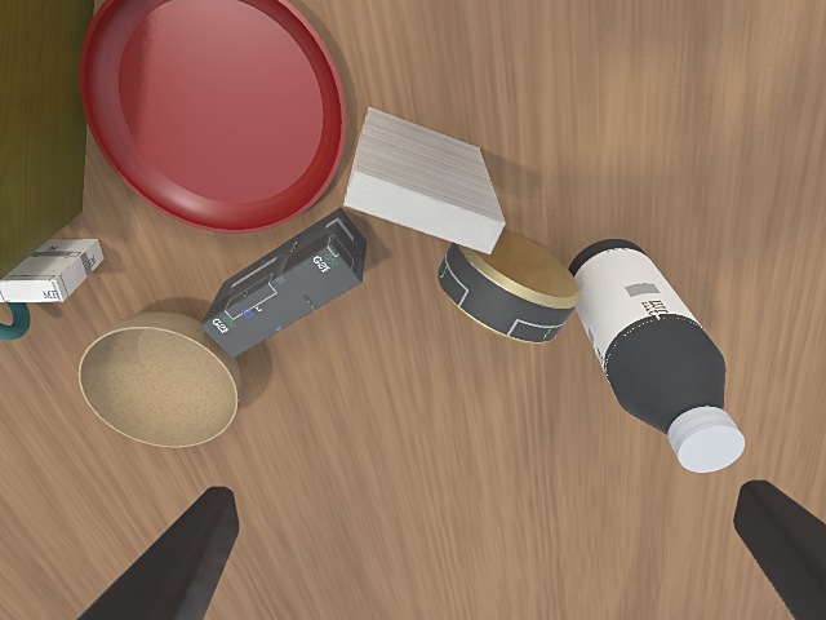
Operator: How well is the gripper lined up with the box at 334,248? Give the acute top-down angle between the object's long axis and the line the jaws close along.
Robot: 31 deg
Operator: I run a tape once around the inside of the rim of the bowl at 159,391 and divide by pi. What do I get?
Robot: 4.0 inches
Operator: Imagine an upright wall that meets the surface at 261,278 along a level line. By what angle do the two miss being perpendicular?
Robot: 90 deg
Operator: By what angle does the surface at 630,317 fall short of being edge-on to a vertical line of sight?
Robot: 0 deg
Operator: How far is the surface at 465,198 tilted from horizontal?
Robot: 90 deg
